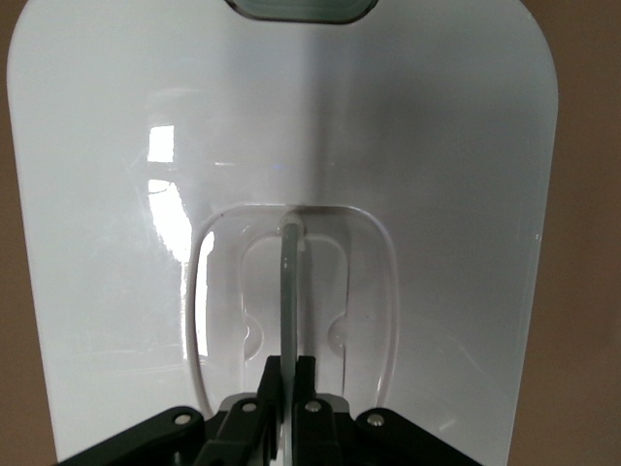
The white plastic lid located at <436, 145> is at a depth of 180 millimeters.
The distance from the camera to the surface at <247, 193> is 179 millimeters.
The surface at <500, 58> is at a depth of 175 millimeters.
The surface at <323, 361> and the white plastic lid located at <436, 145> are 123 millimeters apart.
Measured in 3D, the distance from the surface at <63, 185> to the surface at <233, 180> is 77 millimeters.
